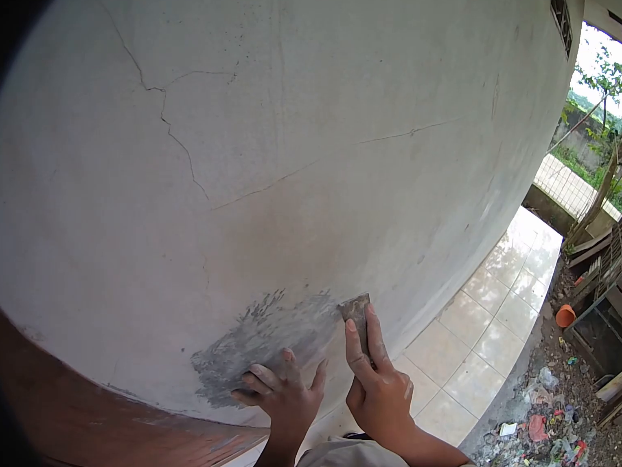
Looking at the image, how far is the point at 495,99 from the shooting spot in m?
0.23

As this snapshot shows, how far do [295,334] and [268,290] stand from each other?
0.356ft

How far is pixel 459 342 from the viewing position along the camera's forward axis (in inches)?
59.26

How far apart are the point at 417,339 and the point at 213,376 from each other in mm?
1762

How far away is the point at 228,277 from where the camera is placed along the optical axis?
14.9cm

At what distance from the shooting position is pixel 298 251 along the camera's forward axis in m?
0.18

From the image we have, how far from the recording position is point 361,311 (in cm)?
30.4

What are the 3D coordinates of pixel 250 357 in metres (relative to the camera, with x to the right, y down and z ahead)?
(-0.068, 0.128, 0.234)

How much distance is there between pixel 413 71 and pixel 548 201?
17.533 ft

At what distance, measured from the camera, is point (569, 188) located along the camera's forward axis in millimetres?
2873

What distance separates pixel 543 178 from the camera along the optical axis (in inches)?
130.08

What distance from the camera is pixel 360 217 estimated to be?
0.21 meters

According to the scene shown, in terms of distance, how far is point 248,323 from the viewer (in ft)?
0.64

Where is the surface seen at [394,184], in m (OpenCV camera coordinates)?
(0.073, -0.044, 0.211)

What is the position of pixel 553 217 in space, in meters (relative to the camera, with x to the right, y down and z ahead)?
(4.409, -0.330, 2.989)

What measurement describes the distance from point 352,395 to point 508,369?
1.88 meters
